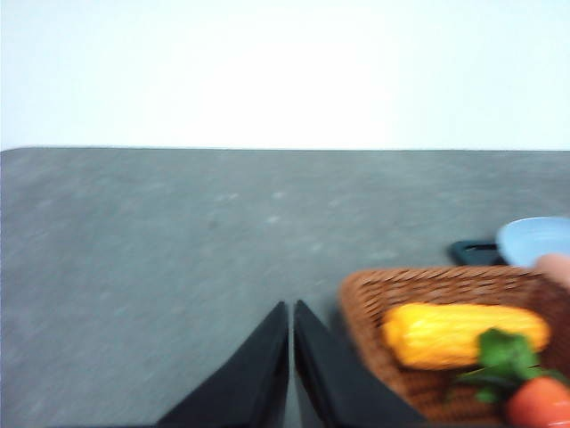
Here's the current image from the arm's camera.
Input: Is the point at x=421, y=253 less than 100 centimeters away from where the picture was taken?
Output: yes
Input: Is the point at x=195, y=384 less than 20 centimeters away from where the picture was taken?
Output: no
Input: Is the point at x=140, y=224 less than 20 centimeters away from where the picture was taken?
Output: no
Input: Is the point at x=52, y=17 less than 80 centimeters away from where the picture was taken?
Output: yes
